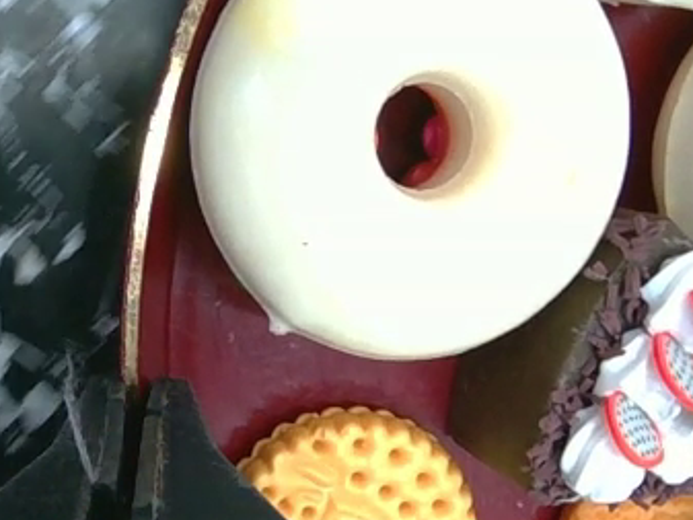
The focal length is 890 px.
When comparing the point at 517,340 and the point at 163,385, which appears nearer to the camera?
the point at 163,385

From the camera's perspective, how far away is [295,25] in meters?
0.12

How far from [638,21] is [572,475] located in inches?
3.06

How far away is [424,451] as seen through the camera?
160 mm

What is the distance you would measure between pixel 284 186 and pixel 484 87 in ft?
0.11

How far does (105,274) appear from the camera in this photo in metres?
0.16

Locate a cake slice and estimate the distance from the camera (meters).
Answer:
(681, 389), 0.144 meters

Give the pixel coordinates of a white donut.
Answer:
(412, 132)

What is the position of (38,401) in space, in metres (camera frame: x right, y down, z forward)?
(-0.056, 0.026, 0.156)

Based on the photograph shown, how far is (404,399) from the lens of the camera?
0.17 meters

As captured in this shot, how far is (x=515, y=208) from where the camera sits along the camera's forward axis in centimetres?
13.7

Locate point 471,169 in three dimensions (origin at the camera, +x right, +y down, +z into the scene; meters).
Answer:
(0.018, -0.013, 0.138)

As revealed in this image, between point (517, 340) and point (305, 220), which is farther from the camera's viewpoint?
point (517, 340)

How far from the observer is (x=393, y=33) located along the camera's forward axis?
12.7 cm

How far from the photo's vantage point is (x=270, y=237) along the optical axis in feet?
0.42

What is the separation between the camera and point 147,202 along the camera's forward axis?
12.8 centimetres

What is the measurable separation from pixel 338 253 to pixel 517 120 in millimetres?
33

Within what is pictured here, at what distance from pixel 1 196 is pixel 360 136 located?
0.07 m

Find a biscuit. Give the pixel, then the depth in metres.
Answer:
(358, 473), 0.158 metres
